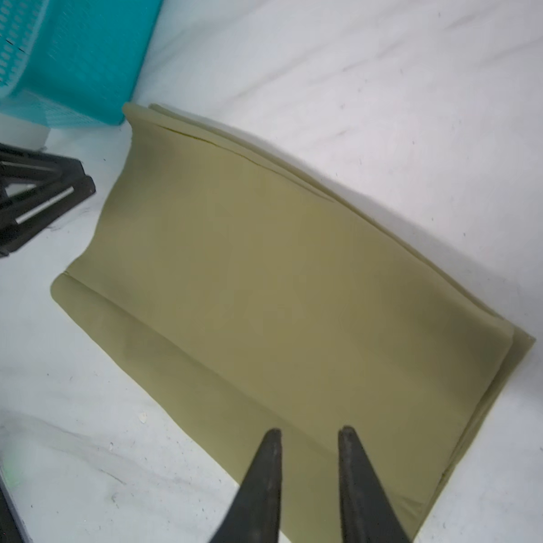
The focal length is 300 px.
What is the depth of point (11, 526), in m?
0.326
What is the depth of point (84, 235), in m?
0.382
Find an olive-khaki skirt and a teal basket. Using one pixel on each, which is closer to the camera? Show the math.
Olive-khaki skirt: at (263, 282), depth ≈ 24.5 cm
Teal basket: at (75, 61), depth ≈ 31.6 cm
Comparison: 24.5 < 31.6
Closer: olive-khaki skirt
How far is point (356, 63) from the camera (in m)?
0.249
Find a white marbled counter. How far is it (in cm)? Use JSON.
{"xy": [497, 116], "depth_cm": 19.2}
